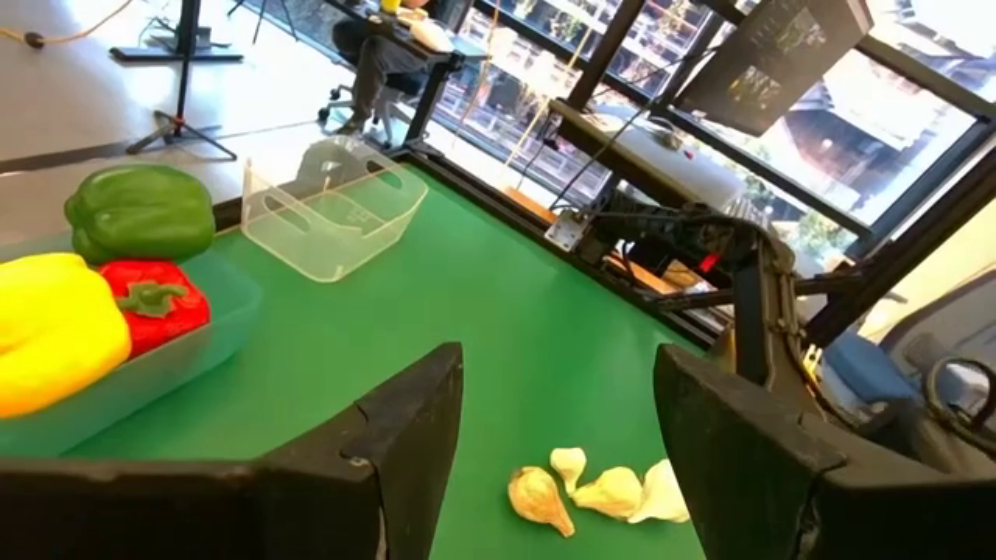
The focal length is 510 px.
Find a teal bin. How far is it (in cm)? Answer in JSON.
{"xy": [39, 434], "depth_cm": 28.4}
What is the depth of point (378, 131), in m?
3.059
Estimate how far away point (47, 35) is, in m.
2.255
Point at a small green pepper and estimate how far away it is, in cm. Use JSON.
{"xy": [140, 217], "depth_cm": 34.3}
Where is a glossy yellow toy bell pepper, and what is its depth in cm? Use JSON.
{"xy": [64, 327], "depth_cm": 24.5}
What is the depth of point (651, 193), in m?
1.133
